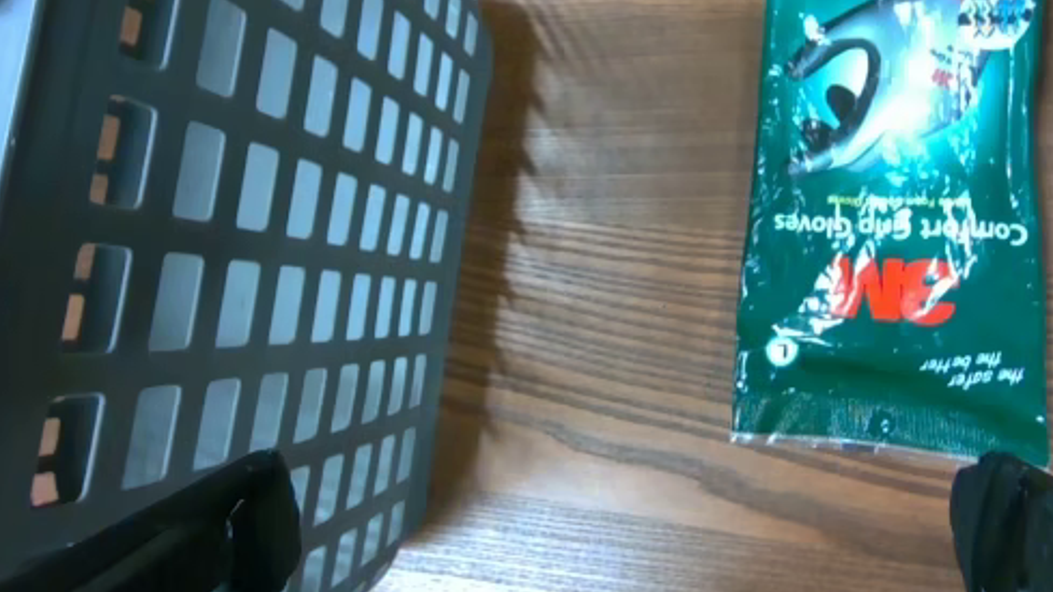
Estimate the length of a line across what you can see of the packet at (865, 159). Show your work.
Actual size ≈ 12.6 cm
Endpoints: (756, 158), (1031, 162)
Size in pixels = sqrt((1031 - 756)^2 + (162 - 158)^2) = 275 px
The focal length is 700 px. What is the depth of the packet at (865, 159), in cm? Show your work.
Distance = focal length * actual size / size in pixels = 700 * 12.6 / 275 = 32.1 cm
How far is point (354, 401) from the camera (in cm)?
28.8
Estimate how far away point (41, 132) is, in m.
0.144
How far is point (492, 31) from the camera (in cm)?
41.9
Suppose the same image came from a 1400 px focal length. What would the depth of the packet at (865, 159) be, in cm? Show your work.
Distance = focal length * actual size / size in pixels = 1400 * 12.6 / 275 = 64.1 cm
